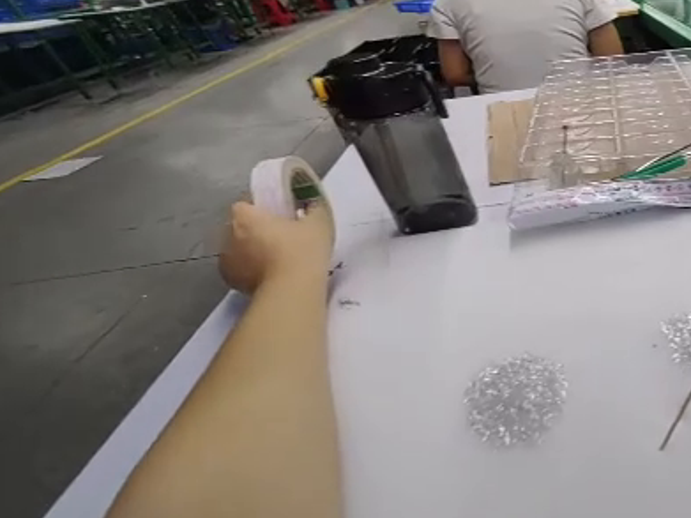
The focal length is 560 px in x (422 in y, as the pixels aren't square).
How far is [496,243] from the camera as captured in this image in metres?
0.458

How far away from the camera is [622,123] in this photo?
567 millimetres

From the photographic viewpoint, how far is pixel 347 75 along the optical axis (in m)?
0.437

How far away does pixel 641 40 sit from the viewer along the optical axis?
1.504 m

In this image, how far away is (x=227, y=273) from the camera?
473mm

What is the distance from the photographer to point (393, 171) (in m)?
0.496

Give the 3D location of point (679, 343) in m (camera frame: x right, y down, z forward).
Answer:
(0.172, 0.069, 0.282)

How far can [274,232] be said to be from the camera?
1.499 feet

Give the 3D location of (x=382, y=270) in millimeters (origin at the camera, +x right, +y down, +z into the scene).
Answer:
(26, 13, 473)

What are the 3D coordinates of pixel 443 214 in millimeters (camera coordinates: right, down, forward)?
(80, -50, 530)

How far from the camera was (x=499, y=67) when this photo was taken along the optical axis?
4.249 ft

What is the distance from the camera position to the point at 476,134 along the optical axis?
729mm
